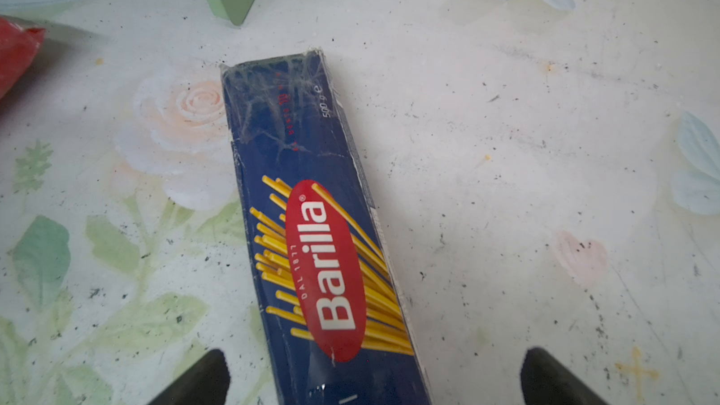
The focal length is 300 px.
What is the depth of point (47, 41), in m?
0.23
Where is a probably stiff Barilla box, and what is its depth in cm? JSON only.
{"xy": [352, 391], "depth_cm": 13.0}
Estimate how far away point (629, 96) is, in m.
0.25
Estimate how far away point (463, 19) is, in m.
0.27
